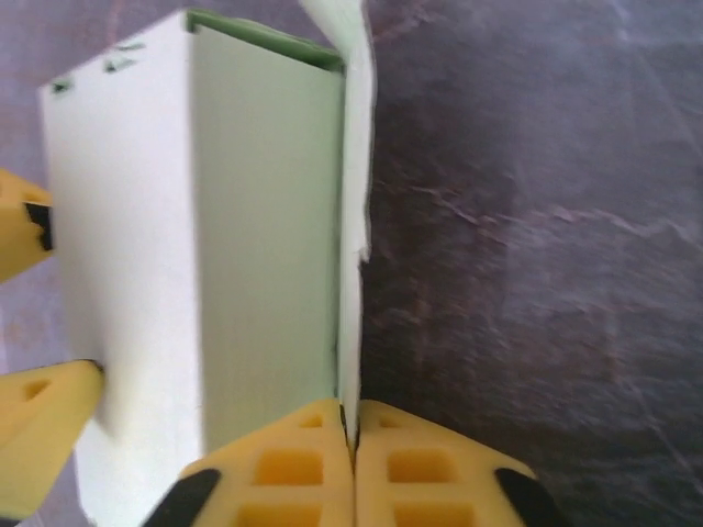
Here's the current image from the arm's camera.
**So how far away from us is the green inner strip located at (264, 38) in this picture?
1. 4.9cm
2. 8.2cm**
2

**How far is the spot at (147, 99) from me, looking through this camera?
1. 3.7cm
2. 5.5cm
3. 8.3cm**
3

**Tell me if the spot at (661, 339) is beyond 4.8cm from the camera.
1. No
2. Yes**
2

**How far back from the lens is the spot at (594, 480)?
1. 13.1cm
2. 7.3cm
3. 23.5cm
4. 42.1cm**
2

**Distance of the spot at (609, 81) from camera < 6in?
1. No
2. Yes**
2

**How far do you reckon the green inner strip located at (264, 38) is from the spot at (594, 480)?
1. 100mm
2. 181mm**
1

